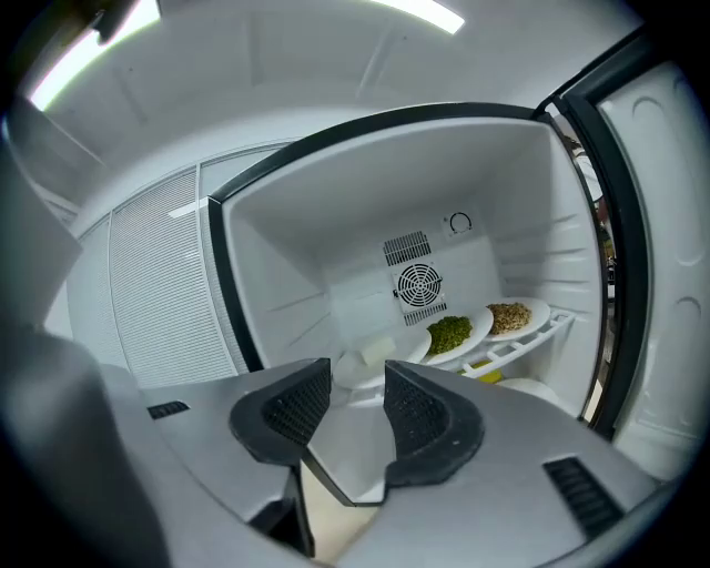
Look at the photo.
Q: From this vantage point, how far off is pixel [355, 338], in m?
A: 0.328
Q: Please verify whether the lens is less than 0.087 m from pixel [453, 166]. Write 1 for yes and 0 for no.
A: 0
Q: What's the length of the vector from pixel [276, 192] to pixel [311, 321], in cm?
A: 16.8
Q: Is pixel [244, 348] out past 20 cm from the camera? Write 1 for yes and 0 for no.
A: 0
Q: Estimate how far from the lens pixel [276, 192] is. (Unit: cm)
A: 13.4
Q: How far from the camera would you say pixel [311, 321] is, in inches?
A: 9.0
